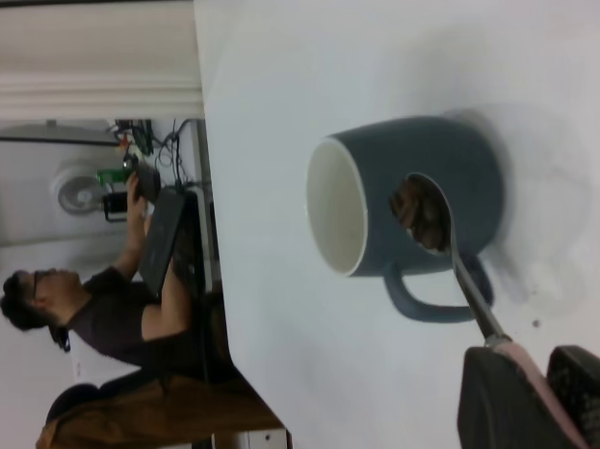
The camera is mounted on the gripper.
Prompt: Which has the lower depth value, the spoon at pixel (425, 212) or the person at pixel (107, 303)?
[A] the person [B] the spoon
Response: B

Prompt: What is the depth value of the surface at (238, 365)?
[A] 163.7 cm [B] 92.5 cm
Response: B

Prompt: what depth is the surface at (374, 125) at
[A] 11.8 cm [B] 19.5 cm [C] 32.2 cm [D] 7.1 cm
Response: C

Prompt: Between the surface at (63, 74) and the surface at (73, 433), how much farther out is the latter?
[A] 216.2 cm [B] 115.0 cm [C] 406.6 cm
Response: B

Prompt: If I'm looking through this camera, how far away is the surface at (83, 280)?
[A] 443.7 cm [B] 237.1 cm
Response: B

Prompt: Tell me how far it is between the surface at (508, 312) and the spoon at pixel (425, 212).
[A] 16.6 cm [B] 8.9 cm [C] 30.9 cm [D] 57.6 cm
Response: A

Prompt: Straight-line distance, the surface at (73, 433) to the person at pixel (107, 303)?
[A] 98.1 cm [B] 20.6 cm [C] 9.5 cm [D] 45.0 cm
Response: D

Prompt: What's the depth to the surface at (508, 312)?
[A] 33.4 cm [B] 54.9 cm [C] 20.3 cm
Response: A

